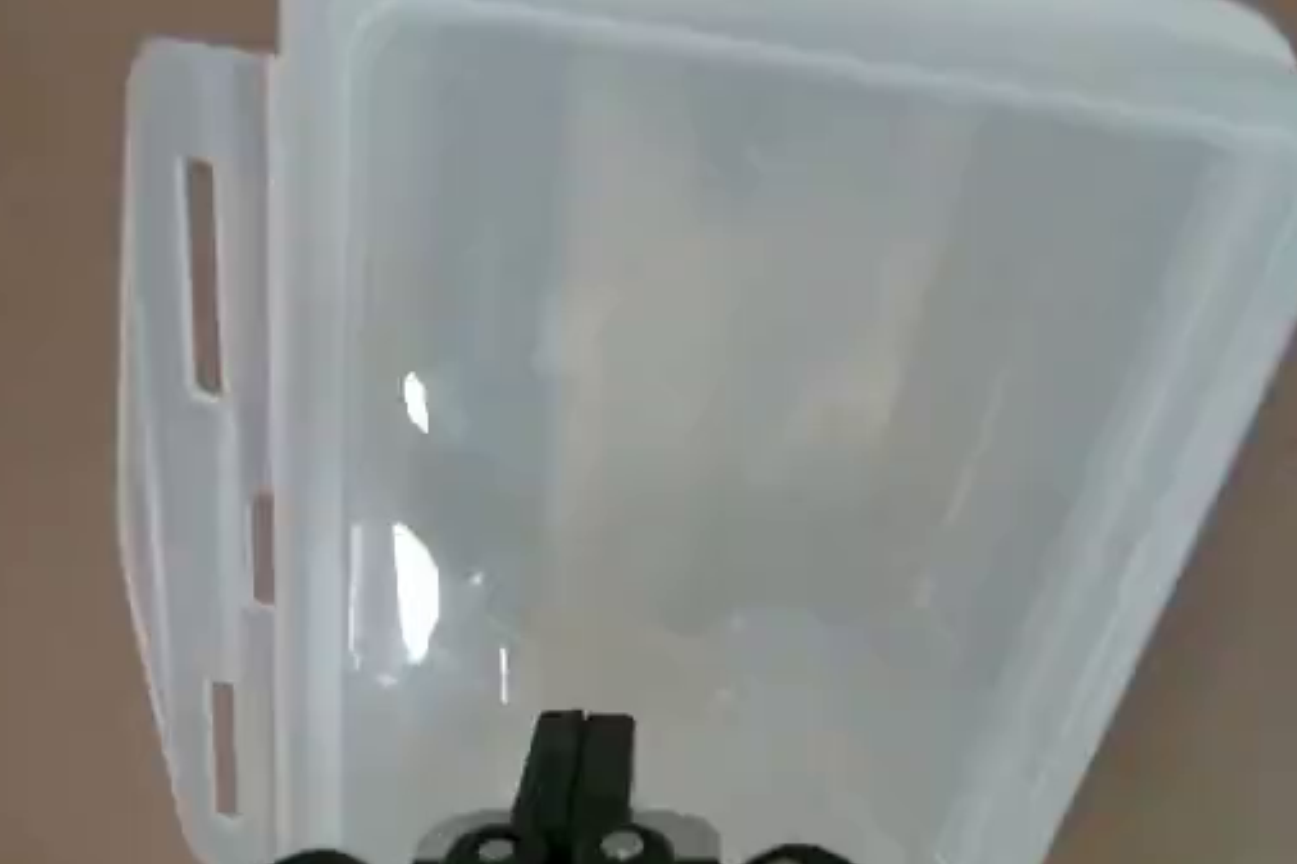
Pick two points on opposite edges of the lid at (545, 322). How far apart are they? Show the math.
True size ≈ 18.4 cm
Opposite edges: (126, 290), (1266, 378)
Apparent size = √((1266 − 126)² + (378 − 290)²) = 1143 px
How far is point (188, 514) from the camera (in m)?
0.188
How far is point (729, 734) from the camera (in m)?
0.286
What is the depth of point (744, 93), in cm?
21.5
